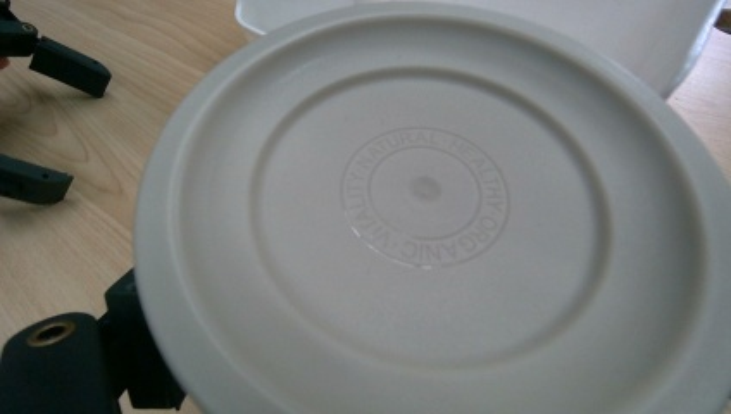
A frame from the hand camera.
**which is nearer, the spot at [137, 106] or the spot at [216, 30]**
The spot at [137, 106].

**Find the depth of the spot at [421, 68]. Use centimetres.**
9.5 centimeters or so.

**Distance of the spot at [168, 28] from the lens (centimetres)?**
It's roughly 31.8 centimeters from the lens.

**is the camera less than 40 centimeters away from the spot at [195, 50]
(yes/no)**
Yes

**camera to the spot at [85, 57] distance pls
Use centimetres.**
24.6 centimeters, roughly.

